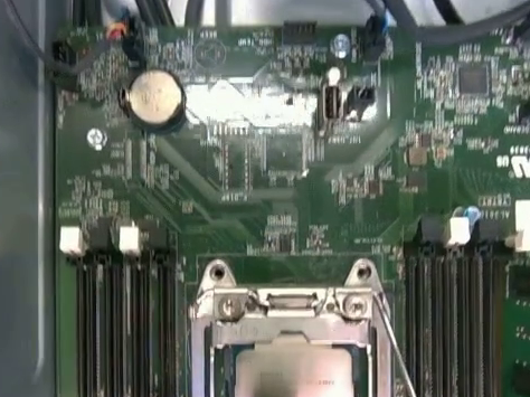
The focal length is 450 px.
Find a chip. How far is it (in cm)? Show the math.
Position in the image: (472, 74)
Edge pixels: (458, 79), (488, 79)
Size in the image = 488 - 458 = 30 px
Actual size ~ 1.1 cm
Distance from the camera = focal length * actual size / size in the image = 450 * 1.1 / 30 = 16.5 cm
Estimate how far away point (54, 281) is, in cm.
16.9
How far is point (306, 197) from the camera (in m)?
0.17
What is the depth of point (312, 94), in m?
0.17
